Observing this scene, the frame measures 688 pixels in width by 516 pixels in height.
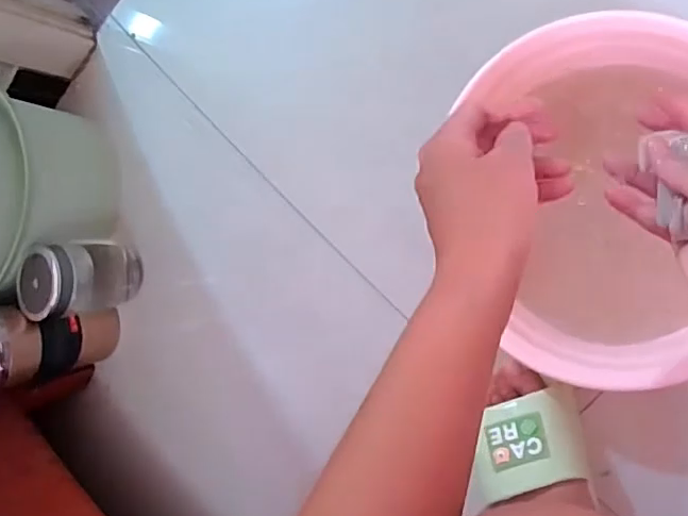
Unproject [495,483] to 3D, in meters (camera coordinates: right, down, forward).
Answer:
(0.132, 0.203, 0.551)

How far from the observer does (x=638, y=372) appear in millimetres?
501

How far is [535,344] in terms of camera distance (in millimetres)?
541

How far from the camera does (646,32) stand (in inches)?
17.95

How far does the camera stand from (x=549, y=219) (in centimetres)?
58.7

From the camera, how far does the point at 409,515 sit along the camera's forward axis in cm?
28.0

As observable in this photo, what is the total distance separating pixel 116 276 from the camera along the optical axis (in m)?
0.794

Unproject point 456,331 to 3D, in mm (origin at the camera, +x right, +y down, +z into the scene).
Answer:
(52, 34, 297)

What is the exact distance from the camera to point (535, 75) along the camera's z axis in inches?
20.94

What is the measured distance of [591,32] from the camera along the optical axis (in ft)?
1.557

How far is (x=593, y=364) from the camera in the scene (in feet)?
1.692
